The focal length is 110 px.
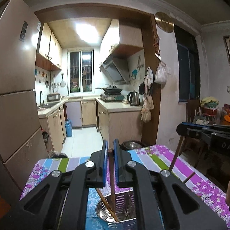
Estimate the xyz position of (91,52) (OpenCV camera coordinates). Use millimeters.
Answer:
(-701, -1932, 2868)

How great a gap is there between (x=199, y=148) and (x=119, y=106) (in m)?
1.452

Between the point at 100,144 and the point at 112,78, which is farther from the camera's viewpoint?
the point at 112,78

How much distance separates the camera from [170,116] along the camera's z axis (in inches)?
52.39

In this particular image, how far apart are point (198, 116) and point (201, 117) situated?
0.166 ft

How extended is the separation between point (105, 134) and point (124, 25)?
1.751 m

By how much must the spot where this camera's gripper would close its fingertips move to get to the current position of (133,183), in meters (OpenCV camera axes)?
(0.019, 0.011, -0.064)

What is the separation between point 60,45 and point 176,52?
2714 mm

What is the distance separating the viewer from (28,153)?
545 millimetres

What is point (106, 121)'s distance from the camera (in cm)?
155.8

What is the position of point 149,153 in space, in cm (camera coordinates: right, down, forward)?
(19.0, 21.4, 55.3)

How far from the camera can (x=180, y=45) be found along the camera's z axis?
1224 millimetres

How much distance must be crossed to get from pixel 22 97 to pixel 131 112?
1.252 metres

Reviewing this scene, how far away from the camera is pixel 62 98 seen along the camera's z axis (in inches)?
109.56

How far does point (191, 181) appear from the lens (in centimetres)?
30.5

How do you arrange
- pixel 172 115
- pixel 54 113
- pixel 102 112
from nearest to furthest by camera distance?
pixel 172 115
pixel 54 113
pixel 102 112

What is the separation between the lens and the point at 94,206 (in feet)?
0.834

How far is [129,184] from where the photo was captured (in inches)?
2.61

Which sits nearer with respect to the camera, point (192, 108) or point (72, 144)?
point (192, 108)

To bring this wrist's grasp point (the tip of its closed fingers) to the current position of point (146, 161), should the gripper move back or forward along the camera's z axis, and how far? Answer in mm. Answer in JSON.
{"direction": "forward", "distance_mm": 361}

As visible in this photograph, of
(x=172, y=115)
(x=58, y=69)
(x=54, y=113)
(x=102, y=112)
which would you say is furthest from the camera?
(x=58, y=69)

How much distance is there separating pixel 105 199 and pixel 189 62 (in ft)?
6.760

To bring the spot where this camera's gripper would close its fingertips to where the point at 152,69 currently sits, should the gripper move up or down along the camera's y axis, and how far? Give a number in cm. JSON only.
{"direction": "up", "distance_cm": 59.5}

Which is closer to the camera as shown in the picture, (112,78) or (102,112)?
(102,112)

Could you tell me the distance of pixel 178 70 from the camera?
47.86 inches

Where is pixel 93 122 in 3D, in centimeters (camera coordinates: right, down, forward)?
(-55.8, 19.4, 284.2)

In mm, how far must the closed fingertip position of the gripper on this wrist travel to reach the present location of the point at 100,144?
1975
